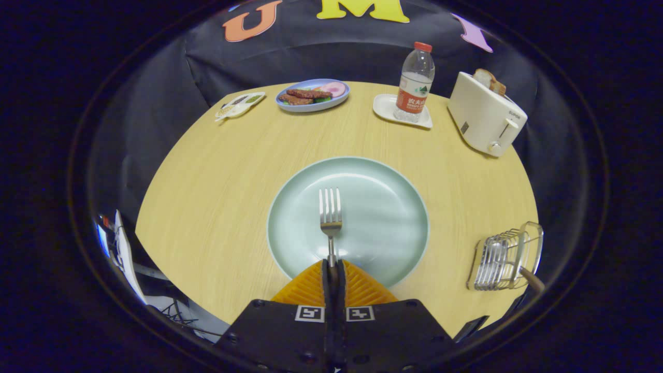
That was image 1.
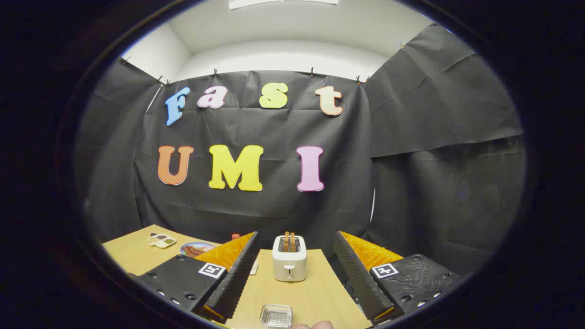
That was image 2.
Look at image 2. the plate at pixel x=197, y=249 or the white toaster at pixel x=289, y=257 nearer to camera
Closer: the white toaster
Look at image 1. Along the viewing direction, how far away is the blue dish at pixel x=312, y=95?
Maybe 35.8 cm.
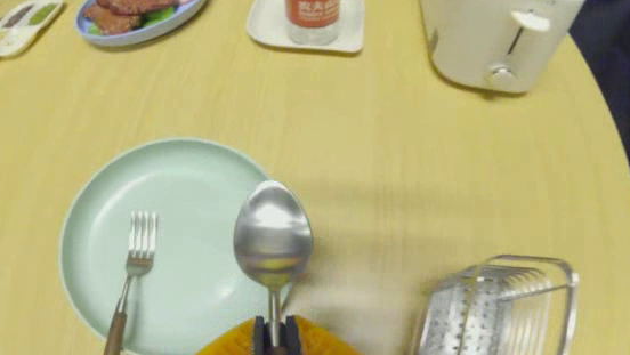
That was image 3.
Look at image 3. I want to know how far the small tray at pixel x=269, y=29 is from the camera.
The depth is 41.9 cm.
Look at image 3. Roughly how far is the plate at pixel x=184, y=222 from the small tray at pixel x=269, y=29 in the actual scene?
28.7 cm or so.
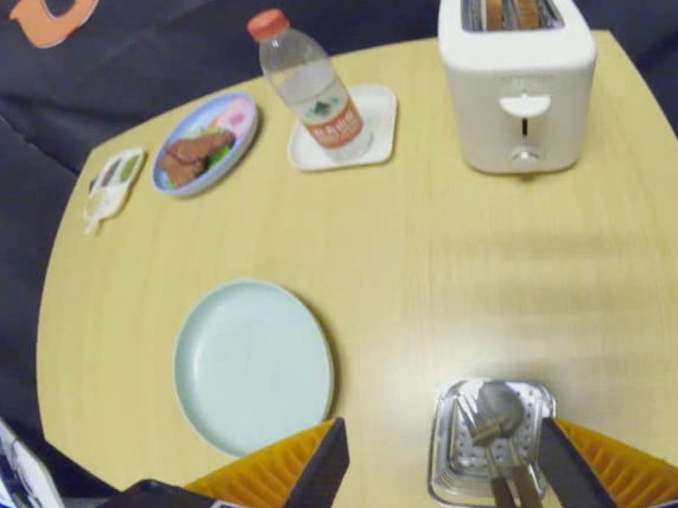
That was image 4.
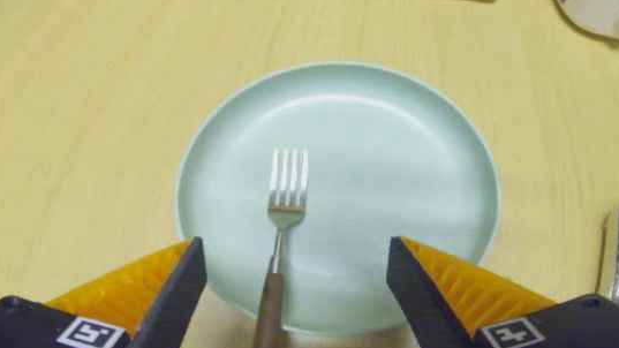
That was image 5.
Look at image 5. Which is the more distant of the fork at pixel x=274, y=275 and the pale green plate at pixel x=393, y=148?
The pale green plate, I'd say.
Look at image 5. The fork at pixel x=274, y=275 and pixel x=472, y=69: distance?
Close to 25.3 cm.
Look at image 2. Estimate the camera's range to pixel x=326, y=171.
90.5 cm, roughly.
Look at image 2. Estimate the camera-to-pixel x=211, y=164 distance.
It's roughly 86.7 cm from the lens.
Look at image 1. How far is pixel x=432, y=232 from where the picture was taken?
20.1 cm, roughly.
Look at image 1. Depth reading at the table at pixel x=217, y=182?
27.4 cm or so.
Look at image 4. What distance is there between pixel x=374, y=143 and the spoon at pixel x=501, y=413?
It's about 36.6 cm.
